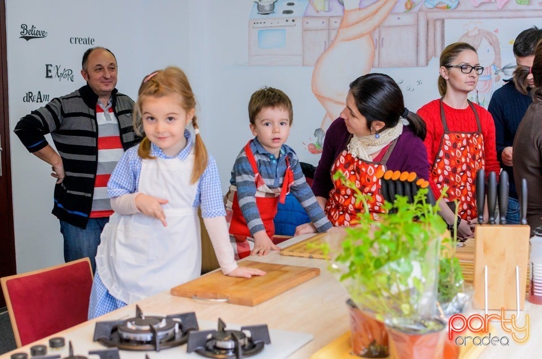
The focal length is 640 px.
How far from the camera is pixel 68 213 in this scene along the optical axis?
3.37 metres

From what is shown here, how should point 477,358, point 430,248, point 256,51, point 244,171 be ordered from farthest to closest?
point 256,51 → point 244,171 → point 477,358 → point 430,248

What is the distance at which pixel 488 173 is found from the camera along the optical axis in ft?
9.74

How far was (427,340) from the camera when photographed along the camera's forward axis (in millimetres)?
1070

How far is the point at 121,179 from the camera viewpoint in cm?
200

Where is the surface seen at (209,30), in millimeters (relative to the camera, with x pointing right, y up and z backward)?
(-500, 1218, -5254)

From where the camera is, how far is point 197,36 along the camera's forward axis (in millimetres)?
5230

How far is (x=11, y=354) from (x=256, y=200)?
138 centimetres

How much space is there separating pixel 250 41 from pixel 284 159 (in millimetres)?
2759

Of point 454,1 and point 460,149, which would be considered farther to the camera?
point 454,1

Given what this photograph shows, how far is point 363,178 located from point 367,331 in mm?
1294

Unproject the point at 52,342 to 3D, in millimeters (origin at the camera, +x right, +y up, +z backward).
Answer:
(-426, -319, -1259)

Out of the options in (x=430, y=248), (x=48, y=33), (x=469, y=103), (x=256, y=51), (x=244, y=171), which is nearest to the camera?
(x=430, y=248)

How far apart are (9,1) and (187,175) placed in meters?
2.67

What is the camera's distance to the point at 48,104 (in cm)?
340

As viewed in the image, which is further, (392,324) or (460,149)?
(460,149)

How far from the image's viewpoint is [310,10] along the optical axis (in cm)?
484

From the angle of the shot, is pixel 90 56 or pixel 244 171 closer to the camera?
pixel 244 171

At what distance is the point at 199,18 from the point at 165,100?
11.4ft

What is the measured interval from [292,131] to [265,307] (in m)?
3.47

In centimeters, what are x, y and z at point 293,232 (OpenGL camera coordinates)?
(13, -30, -362)

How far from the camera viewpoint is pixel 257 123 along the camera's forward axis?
2504 mm

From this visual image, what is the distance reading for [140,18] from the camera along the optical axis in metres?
5.07
